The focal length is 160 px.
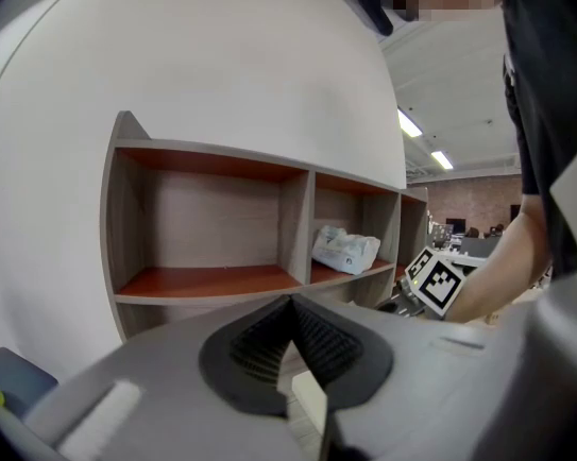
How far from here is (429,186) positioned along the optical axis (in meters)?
3.880

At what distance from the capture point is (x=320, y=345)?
0.080 meters

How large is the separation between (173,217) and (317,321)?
323mm

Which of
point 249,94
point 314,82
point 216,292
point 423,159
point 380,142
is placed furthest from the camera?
point 423,159

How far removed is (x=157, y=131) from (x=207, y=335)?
1.264 ft

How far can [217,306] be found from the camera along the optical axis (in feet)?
1.094

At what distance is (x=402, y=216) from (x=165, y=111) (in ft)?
2.820

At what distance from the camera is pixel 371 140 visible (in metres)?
0.507

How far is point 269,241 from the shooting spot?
1.227 feet

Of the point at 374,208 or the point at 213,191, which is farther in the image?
the point at 374,208

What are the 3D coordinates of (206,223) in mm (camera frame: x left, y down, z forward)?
(169, -13, 309)

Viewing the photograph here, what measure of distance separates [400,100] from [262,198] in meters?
2.641

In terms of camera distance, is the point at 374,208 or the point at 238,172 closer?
the point at 238,172

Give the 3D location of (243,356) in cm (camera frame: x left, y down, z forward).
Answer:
(2.1, 6.0, 6.4)

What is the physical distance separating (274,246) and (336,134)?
382mm

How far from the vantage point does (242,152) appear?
0.207 metres

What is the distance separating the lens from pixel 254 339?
73 mm

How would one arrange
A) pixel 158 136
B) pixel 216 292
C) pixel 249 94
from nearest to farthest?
pixel 216 292
pixel 158 136
pixel 249 94

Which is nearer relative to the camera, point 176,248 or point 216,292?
point 216,292

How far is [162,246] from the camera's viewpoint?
0.273 meters

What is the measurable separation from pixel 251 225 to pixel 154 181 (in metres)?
0.225

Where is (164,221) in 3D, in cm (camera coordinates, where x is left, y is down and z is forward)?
(24.8, -1.5, 27.1)

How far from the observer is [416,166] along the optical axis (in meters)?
3.440
